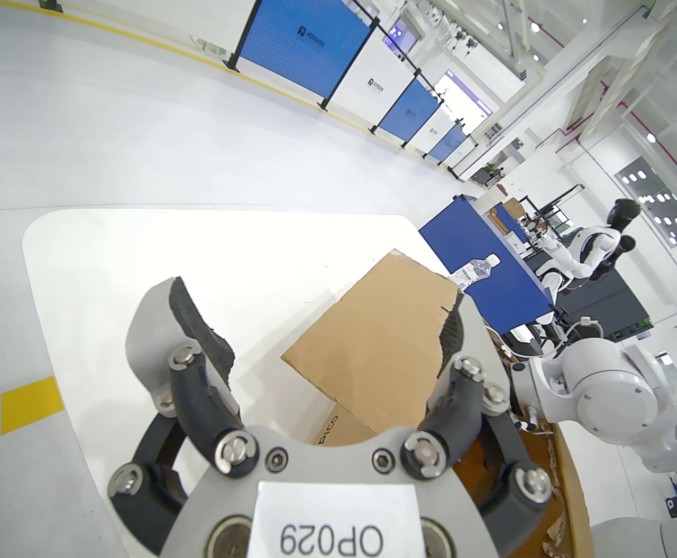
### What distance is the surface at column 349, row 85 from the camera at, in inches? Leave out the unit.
127.1

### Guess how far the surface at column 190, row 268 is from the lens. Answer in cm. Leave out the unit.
31.4

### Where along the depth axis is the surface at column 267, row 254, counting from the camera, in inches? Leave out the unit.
16.1

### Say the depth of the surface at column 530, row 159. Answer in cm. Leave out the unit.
574.0

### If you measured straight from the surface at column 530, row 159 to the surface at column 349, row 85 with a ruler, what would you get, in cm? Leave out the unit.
518.3

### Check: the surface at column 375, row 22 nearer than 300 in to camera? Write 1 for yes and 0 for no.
1

